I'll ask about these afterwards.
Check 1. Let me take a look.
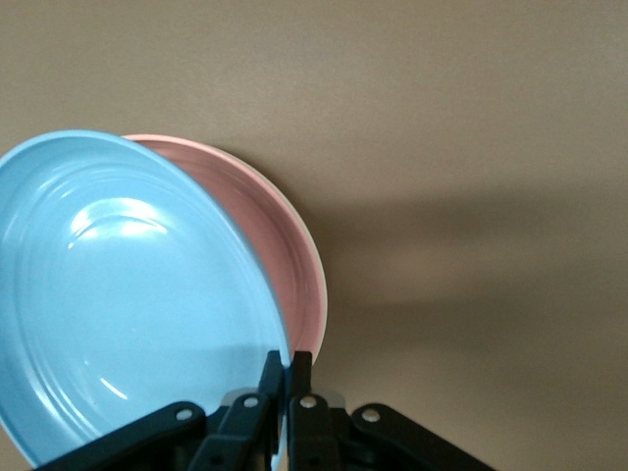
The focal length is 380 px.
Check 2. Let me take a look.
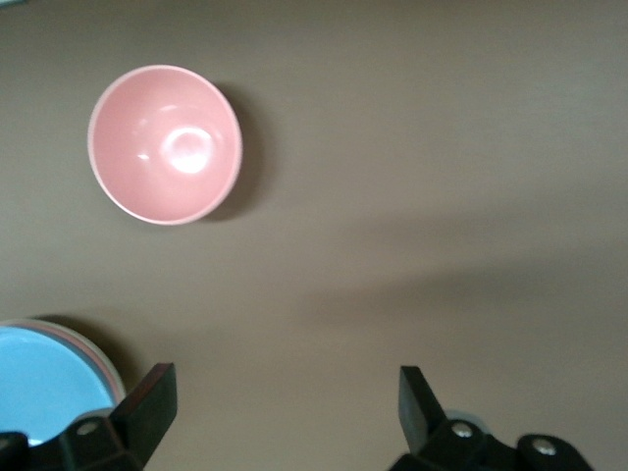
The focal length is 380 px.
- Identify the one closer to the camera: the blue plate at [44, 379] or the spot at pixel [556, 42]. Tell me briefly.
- Going with the spot at pixel [556, 42].
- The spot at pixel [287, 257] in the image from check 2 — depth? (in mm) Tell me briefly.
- Estimated at 385 mm.
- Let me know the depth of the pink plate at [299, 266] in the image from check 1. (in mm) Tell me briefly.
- Close to 228 mm.
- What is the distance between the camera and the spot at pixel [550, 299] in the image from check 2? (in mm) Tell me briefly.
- Approximately 376 mm.
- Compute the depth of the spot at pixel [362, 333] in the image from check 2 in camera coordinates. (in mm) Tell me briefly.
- 391 mm from the camera.
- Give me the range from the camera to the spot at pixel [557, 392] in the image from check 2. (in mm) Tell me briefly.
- 388 mm.
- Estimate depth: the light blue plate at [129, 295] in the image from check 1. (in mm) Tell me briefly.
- Approximately 166 mm.
